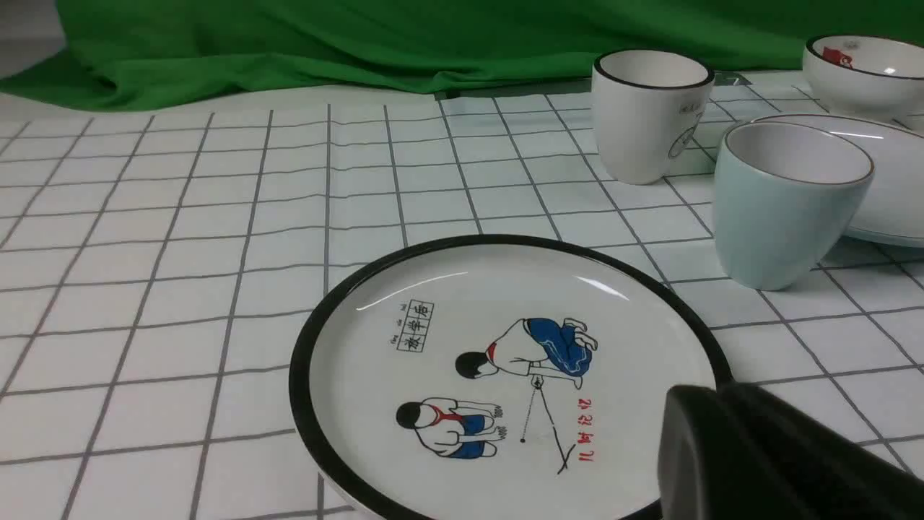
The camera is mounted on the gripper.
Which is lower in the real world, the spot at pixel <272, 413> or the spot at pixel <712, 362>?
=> The spot at pixel <272, 413>
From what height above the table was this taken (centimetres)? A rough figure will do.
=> 22 cm
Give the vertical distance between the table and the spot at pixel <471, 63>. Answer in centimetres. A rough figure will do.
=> 2 cm
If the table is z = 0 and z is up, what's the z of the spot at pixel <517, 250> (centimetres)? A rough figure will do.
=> 2 cm
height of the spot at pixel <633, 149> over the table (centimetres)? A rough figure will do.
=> 3 cm
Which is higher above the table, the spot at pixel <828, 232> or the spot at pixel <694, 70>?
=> The spot at pixel <694, 70>
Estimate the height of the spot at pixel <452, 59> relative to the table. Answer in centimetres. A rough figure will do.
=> 2 cm
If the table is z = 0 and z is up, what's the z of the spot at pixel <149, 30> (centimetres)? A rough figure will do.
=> 5 cm
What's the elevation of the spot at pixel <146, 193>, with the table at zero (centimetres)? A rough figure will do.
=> 0 cm
